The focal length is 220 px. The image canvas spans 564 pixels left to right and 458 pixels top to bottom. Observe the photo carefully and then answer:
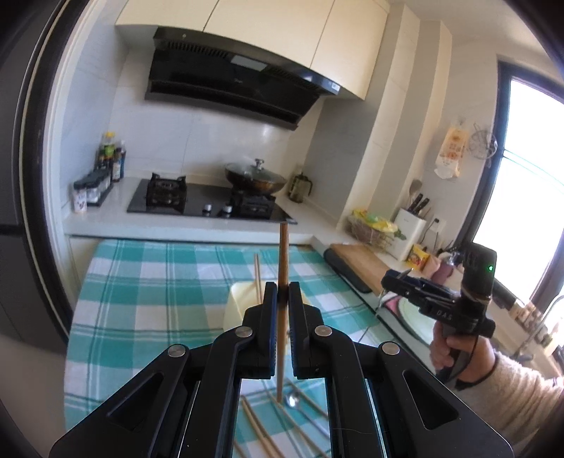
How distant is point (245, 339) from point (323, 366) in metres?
0.029

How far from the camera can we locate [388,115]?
36.90 inches

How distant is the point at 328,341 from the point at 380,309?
26.67 inches

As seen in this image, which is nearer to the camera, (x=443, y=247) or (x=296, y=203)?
(x=443, y=247)

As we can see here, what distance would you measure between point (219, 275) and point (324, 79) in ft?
3.174

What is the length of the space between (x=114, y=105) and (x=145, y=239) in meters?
0.811

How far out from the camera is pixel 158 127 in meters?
0.934

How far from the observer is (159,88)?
75.6 cm

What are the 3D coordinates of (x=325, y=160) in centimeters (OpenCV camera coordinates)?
(27.3, -44.2, 125.7)

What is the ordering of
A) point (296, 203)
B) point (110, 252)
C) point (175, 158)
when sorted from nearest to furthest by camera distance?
1. point (110, 252)
2. point (175, 158)
3. point (296, 203)

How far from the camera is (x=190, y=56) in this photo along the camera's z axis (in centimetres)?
66.0

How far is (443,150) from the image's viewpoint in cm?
84.7

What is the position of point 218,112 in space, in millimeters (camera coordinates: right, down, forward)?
(-343, -676, 1046)

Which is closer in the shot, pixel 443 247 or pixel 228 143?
pixel 443 247

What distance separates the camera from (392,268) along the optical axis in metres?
0.912

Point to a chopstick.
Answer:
[283,254]

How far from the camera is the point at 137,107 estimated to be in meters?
0.818

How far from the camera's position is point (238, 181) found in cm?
95.6
